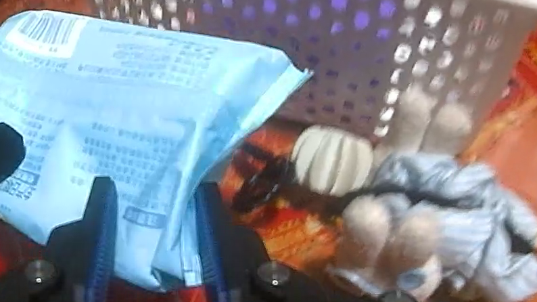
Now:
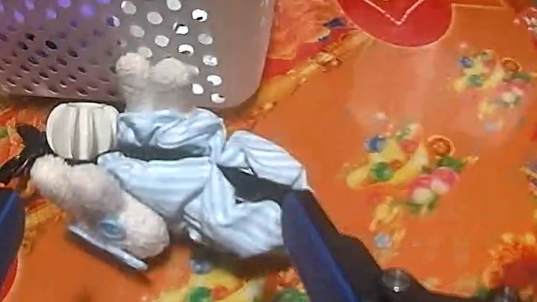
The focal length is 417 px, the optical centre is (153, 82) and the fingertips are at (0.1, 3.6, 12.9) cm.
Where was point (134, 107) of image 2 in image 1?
[405, 146]
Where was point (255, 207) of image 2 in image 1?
[524, 260]
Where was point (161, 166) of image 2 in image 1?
[456, 217]
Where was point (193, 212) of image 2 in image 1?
[473, 262]
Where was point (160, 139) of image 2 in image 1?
[444, 187]
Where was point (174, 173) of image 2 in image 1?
[469, 224]
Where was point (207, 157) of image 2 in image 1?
[483, 209]
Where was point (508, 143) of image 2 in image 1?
out of view
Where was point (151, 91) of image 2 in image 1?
[426, 134]
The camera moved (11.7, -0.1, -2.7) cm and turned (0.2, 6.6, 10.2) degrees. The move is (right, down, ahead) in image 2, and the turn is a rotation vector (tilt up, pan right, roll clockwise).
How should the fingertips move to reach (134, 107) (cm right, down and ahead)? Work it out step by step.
In image 1: (405, 146)
Lens distortion: too large to triangulate
Estimated depth ≈ 21.8 cm
Right of the camera = (x − centre x) × depth ÷ focal length = (134 − 153) × 21.8 ÷ 417 = -1.0 cm
Down from the camera = (y − centre y) × depth ÷ focal length = (107 − 82) × 21.8 ÷ 417 = 1.3 cm
Offset = (right, down, depth) − fingertips = (-1.0, 1.3, 21.8) − (0.1, 3.6, 12.9) = (-1.1, -2.3, 8.9) cm
Is that point where the fingertips would close? no
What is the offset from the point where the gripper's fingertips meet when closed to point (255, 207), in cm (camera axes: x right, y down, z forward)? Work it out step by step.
In image 1: (524, 260)
Lens distortion: too large to triangulate
Estimated depth ≈ 15.7 cm
Right of the camera ≈ 4.0 cm
Down from the camera ≈ 4.9 cm
Offset = (right, down, depth) − fingertips = (4.0, 4.9, 15.7) − (0.1, 3.6, 12.9) = (3.9, 1.3, 2.8) cm
Is that point where the fingertips would close? no
